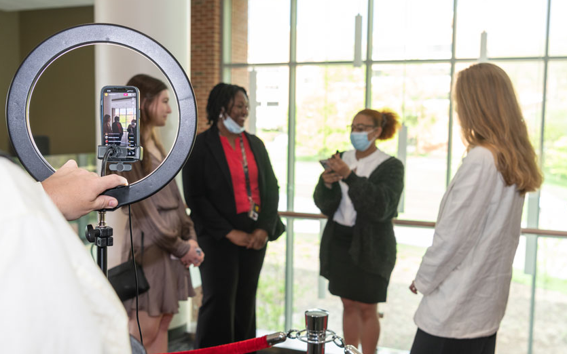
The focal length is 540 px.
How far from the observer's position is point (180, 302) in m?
4.12

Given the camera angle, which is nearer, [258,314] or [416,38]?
[258,314]

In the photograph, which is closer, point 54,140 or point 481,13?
point 481,13

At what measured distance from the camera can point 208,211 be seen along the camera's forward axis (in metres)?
2.75

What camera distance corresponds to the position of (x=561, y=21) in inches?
274

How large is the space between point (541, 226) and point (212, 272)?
5760mm

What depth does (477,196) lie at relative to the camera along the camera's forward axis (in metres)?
1.77

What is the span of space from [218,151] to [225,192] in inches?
8.4

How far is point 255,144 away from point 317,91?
5.21 meters

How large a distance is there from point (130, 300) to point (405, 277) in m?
2.39

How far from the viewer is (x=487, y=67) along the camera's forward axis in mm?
1838

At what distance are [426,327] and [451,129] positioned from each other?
19.7ft

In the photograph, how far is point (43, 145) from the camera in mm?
8717

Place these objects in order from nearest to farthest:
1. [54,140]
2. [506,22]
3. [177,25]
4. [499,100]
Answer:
[499,100] < [177,25] < [506,22] < [54,140]

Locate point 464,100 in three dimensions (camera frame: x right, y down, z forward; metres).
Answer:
(0.62, -0.27, 1.86)

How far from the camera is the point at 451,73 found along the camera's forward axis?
7.42 metres

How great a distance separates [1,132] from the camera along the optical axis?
9.90m

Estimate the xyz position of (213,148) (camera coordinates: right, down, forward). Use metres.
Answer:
(-0.36, -0.15, 2.79)

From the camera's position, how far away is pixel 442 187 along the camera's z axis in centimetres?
749

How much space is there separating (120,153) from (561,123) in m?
7.26

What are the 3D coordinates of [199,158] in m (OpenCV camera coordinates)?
(-0.43, -0.10, 2.76)

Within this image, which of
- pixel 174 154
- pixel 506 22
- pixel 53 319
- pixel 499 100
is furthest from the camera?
pixel 506 22

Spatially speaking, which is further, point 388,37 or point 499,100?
point 388,37
